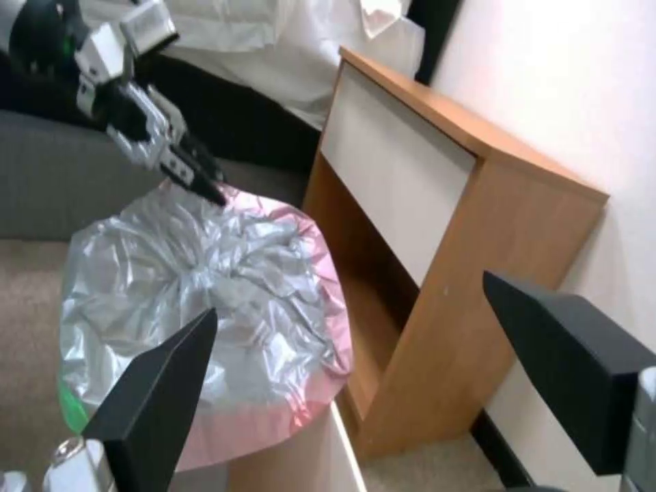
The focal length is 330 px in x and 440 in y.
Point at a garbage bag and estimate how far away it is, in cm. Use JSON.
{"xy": [176, 257], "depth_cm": 30.5}
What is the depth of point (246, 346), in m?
0.283
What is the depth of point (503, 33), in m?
0.719
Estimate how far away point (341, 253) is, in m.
0.872
